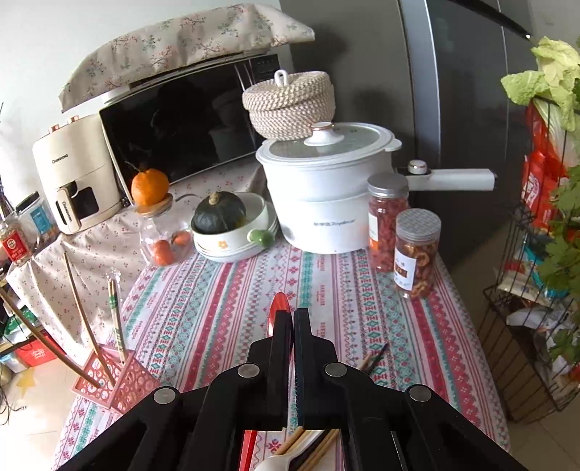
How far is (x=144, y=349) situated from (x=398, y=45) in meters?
0.78

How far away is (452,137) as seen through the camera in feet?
1.62

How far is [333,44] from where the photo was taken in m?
0.60

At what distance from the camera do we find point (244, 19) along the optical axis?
45.2 cm

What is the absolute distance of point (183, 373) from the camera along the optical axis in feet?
1.05

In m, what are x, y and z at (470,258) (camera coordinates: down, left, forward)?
(0.050, -0.616, 0.762)

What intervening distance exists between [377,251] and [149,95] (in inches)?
22.77

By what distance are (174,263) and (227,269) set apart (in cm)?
13.9

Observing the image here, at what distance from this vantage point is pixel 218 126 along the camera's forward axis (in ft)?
1.95

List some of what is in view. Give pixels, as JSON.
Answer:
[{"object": "red spoon", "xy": [280, 308]}]

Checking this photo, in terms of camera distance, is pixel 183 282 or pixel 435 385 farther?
pixel 183 282

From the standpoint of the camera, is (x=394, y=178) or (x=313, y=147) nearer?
(x=394, y=178)

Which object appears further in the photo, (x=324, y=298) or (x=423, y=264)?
(x=324, y=298)

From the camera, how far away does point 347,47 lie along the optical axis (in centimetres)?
56.7

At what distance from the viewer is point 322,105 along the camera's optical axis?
0.42 m

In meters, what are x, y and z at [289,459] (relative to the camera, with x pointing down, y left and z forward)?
(0.216, 0.001, 0.202)

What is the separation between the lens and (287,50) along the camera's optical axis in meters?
0.60

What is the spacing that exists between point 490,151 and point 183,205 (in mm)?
872
